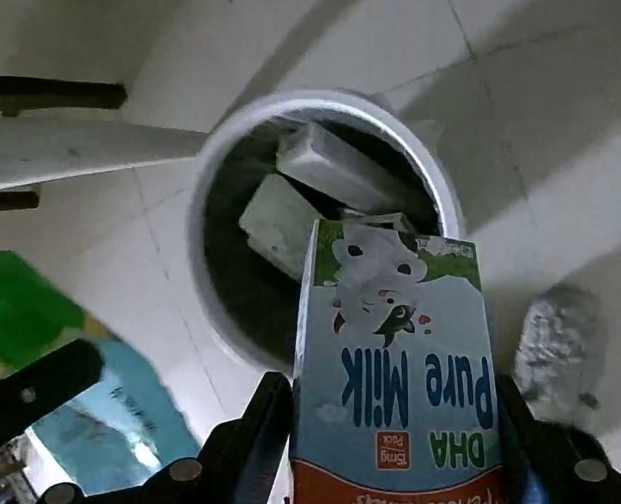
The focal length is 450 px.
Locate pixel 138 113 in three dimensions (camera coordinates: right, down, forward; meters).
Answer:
(-0.326, -0.253, 0.758)

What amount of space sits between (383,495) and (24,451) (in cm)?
177.7

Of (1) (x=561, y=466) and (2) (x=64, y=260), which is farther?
(2) (x=64, y=260)

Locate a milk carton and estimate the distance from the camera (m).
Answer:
(394, 379), 0.102 m

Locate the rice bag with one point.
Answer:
[28,306]

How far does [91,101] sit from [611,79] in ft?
2.741

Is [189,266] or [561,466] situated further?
[189,266]

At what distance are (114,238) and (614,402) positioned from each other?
923 mm

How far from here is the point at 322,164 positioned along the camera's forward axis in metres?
0.391

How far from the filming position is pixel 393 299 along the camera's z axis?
114mm

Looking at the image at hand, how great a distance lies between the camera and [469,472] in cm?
8.9

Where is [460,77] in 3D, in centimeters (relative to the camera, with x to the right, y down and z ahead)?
(18.8, -23.0, 52.6)

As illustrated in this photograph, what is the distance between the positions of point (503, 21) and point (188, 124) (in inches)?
20.10

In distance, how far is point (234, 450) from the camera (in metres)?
0.085

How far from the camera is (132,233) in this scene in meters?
0.812

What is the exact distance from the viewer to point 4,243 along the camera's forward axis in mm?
1059

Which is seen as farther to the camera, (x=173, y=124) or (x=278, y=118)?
(x=173, y=124)

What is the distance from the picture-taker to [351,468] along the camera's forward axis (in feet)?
0.295

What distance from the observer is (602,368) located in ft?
1.527
